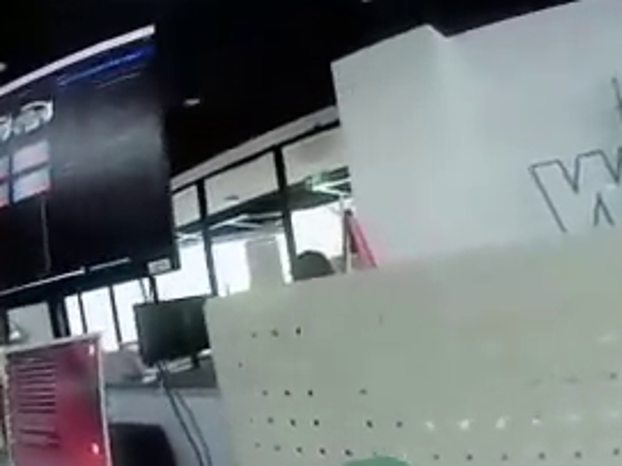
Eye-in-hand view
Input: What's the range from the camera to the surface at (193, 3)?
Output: I'd say 249 cm.
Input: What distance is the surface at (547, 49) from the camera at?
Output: About 250 cm.
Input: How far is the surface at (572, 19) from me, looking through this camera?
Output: Maybe 239 cm.
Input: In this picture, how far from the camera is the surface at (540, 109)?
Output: I'd estimate 254 cm.
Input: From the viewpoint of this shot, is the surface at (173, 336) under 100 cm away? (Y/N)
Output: N.
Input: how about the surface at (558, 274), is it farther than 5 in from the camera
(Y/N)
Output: Y.
